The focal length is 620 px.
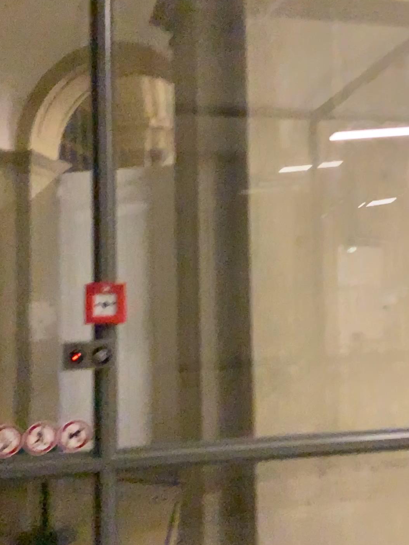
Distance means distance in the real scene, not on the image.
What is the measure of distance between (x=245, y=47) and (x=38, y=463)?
6.10 ft

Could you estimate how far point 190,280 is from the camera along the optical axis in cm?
278

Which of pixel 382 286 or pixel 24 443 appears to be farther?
pixel 382 286

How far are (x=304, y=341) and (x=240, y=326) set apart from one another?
0.92 ft

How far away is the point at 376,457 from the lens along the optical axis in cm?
269

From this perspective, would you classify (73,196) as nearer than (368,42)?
Yes

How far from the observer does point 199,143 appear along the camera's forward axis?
280 centimetres

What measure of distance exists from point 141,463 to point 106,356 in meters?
0.40

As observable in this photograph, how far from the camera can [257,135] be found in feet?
8.71

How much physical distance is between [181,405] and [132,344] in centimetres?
77

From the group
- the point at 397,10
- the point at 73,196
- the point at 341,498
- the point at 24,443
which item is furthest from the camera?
the point at 397,10

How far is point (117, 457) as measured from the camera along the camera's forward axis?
79.9 inches

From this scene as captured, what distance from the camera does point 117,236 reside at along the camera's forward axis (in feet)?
6.85

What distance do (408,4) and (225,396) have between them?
1997 mm

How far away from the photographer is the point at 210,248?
2.75 meters

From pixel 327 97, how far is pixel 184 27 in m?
0.75

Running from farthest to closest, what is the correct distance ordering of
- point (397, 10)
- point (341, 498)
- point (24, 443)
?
point (397, 10) > point (341, 498) > point (24, 443)

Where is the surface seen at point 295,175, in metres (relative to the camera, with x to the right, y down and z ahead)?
(0.39, -0.42, 2.69)

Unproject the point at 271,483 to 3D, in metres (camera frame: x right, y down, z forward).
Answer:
(0.28, 0.89, 2.60)

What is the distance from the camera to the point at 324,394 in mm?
2668

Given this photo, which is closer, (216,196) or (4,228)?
(4,228)

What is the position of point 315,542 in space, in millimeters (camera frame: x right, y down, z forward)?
(469, 1138, 2621)

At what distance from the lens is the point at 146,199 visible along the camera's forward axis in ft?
7.06
